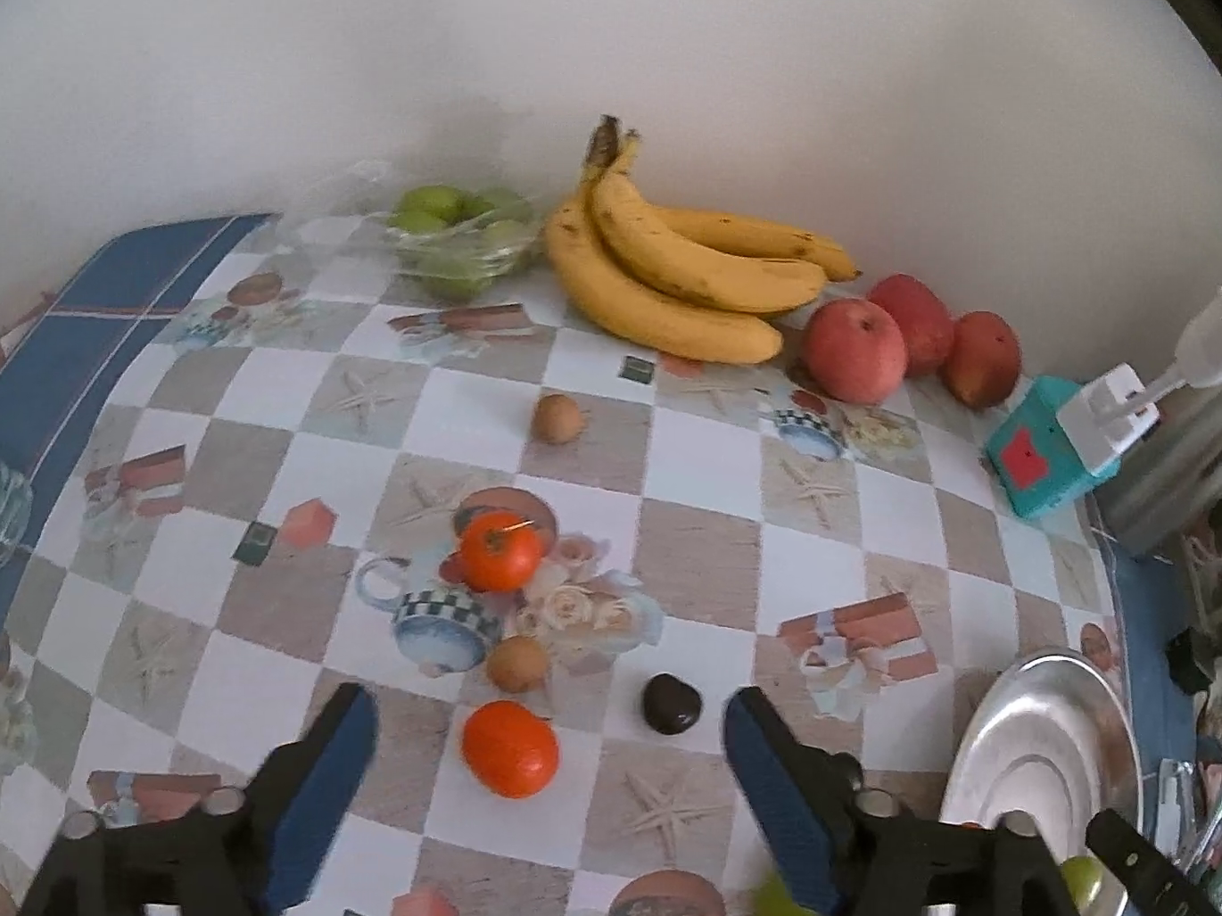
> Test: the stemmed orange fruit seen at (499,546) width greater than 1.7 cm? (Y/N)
Y
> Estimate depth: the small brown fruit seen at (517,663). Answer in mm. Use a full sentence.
In this image, the depth of the small brown fruit seen at (517,663) is roughly 224 mm.
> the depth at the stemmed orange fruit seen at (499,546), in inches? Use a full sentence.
From the lens, the stemmed orange fruit seen at (499,546) is about 9.3 in away.
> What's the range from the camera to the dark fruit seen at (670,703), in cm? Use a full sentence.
In this image, the depth of the dark fruit seen at (670,703) is roughly 22.1 cm.
